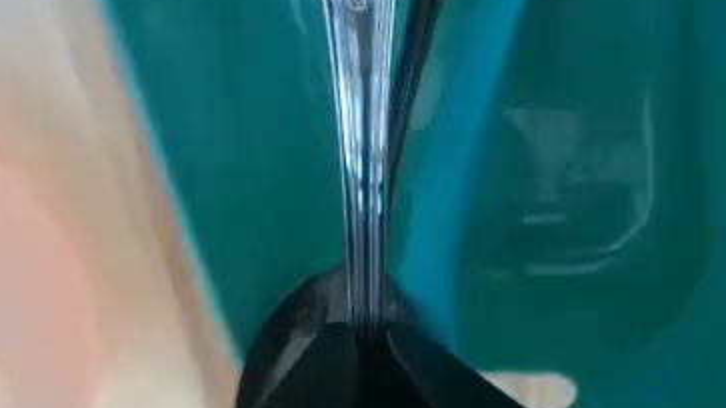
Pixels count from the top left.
Please tell me the depth of the teal dish at [611, 175] as seen from the camera. (in inches)
roughly 6.3 inches

Is the spot at [25, 89] more in the foreground than the spot at [699, 329]? Return a boolean.
false

is the camera less than 11 inches away from the spot at [693, 383]
Return a boolean.
true

For this image, determine the depth of the spot at [703, 189]. (in inches)
roughly 6.0 inches

